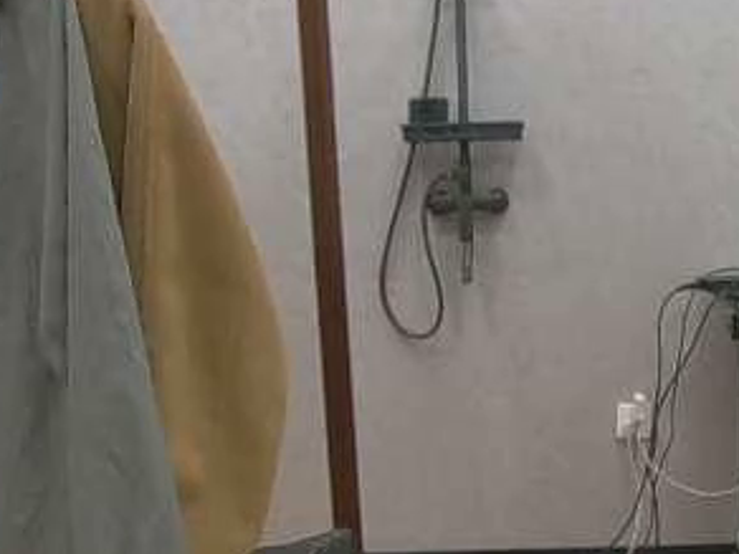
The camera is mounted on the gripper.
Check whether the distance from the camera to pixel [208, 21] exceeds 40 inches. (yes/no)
Yes.
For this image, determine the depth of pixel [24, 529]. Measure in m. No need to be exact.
1.02
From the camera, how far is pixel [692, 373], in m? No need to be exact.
2.36
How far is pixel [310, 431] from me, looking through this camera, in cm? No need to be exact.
252
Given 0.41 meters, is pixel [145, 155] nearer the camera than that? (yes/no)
No.
